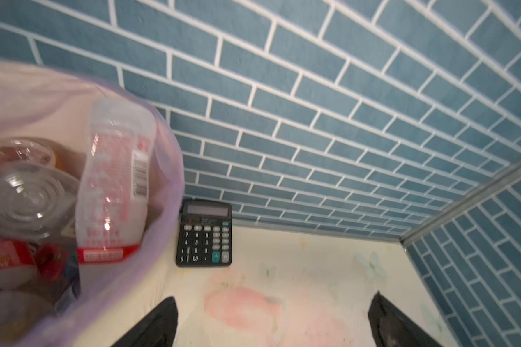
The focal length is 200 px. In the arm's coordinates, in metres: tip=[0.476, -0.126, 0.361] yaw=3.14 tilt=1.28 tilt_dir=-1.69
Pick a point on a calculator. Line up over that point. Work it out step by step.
Calculator: at (204, 245)
Spot straight below the gripper: below the image
Offset right in the image ≈ -0.025 m
Offset up in the image ≈ 0.208 m
Image right, in the arm's axes = (cos(yaw), sin(yaw)) = (cos(3.14), sin(3.14)) = (-1.000, 0.002)
Image up, in the arm's axes = (-sin(yaw), cos(yaw)) = (-0.002, -1.000)
Move = offset right × image right + offset up × image up = -0.025 × (-1.000, 0.002) + 0.208 × (-0.002, -1.000) = (0.025, -0.208) m
Goal = tip + move = (0.476, -0.126) + (0.025, -0.208) = (0.501, -0.334) m
Distance to move = √(0.025² + (-0.208)²) = 0.209 m
Already lined up (within 0.02 m)? 0.209 ≥ 0.02, so no
